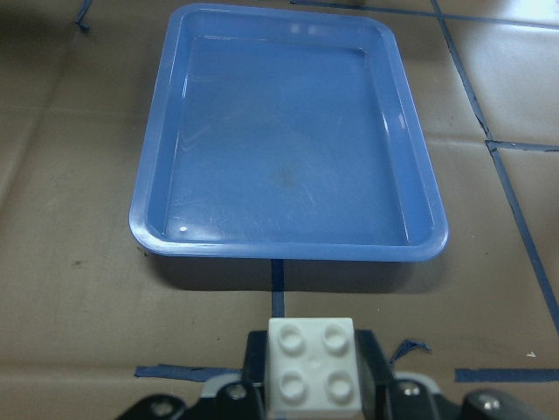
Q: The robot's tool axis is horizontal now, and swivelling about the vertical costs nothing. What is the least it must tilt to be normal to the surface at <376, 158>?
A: 89°
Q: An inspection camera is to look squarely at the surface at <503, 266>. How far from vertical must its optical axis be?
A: 0°
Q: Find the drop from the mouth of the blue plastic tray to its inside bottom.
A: 3.2 centimetres
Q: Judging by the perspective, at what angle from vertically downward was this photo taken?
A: 33°
